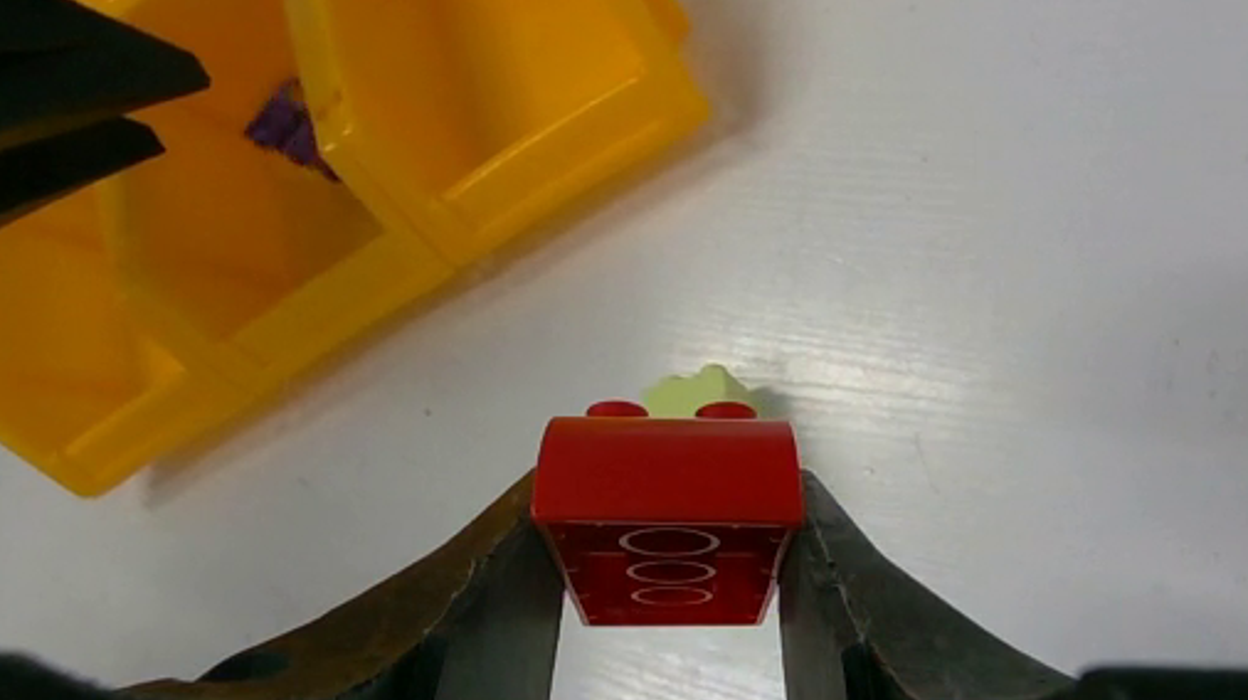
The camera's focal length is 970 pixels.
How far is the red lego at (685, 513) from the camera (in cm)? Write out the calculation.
Real size ≈ 3.4 cm
Edge pixels: (533, 513), (802, 513)
Size in pixels = 802 − 533 = 269 px
Depth = focal length × real size ÷ size in pixels = 970 × 3.4 ÷ 269 = 12.3 cm
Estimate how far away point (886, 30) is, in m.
0.347
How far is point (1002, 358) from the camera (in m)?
0.313
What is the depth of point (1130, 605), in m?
0.287
